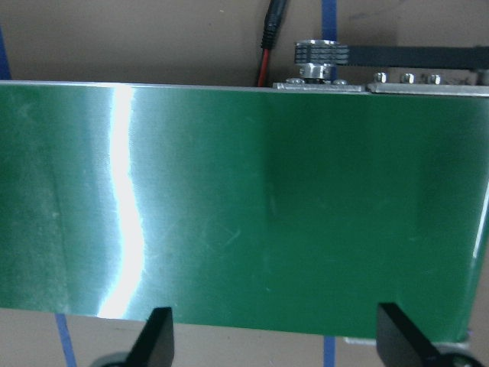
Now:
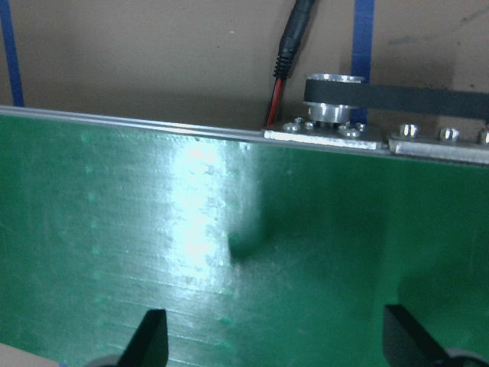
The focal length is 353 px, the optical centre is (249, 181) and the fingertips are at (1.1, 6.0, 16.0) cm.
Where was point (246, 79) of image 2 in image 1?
[236, 51]
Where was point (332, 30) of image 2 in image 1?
[305, 9]
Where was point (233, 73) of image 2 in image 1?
[225, 46]
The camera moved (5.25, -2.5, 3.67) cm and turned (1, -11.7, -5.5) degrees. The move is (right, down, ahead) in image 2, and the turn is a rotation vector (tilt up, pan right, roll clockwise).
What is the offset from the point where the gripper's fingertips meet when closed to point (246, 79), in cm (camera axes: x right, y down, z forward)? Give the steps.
Match in image 1: (236, 51)
Lens distortion: small
With the camera's turn undone = (236, 51) rotated by (-1, 11.7, 5.5) degrees = (321, 59)
Shift in x = 321 - 246 = 75 px
Pixels from centre = 321 - 249 = 72 px
Depth = (focal length * move right - pixels from centre * move ahead) / shift = (353 * 5.25 - 72 * 3.67) / 75 = (1853.25 - 264.24) / 75 = 1589.01 / 75 = 21.2 cm
Right of the camera = (x - centre x) * depth / focal length = (246 - 249) * 21.2 / 353 = -0.2 cm
Down from the camera = (y - centre y) * depth / focal length = (79 - 181) * 21.2 / 353 = -6.1 cm
From the fingertips = (right, down, depth) - fingertips = (-0.2, -6.1, 21.2) - (1.1, 6.0, 16.0) = (-1.3, -12.1, 5.2) cm
Between the fingers? no
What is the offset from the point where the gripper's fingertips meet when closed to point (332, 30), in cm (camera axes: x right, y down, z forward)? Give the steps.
Match in image 1: (305, 9)
Lens distortion: small
With the camera's turn undone = (305, 9) rotated by (-1, 11.7, 5.5) degrees = (399, 16)
Shift in x = 399 - 332 = 67 px
Pixels from centre = 399 - 249 = 150 px
Depth = (focal length * move right - pixels from centre * move ahead) / shift = (353 * 5.25 - 150 * 3.67) / 67 = (1853.25 - 550.5) / 67 = 1302.75 / 67 = 19.4 cm
Right of the camera = (x - centre x) * depth / focal length = (332 - 249) * 19.4 / 353 = 4.6 cm
Down from the camera = (y - centre y) * depth / focal length = (30 - 181) * 19.4 / 353 = -8.3 cm
From the fingertips = (right, down, depth) - fingertips = (4.6, -8.3, 19.4) - (1.1, 6.0, 16.0) = (3.5, -14.3, 3.4) cm
Between the fingers? no
